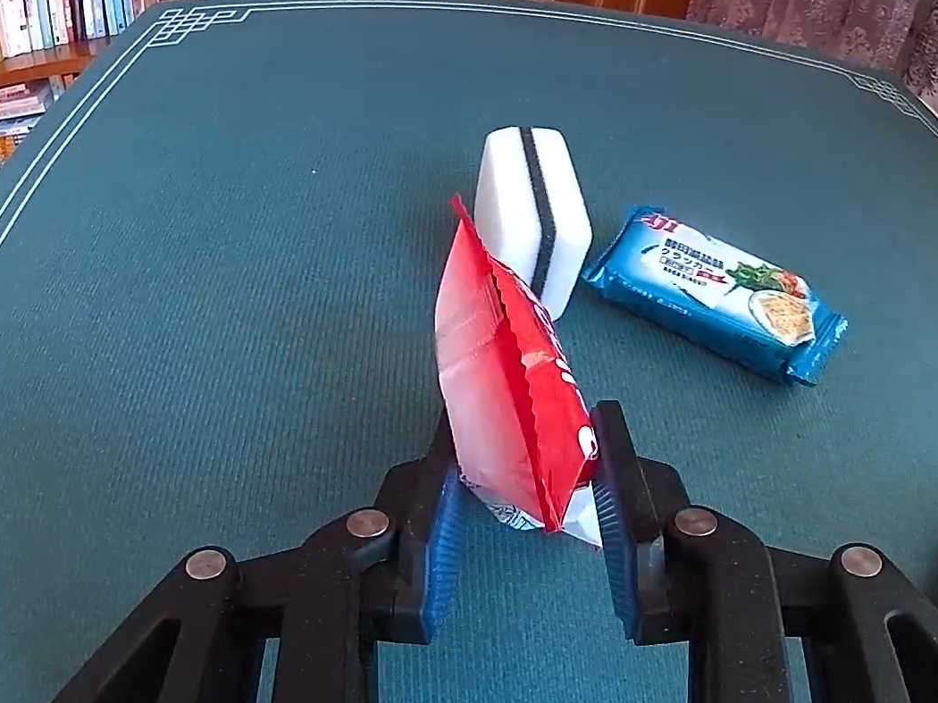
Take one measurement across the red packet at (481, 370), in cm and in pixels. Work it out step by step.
Real size ≈ 2.3 cm
Edges: (439, 382), (560, 349)
Size in the image = √((560 − 439)² + (382 − 349)²) = 125 px
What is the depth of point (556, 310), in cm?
18.7
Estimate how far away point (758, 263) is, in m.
0.21
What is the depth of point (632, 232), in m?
0.20
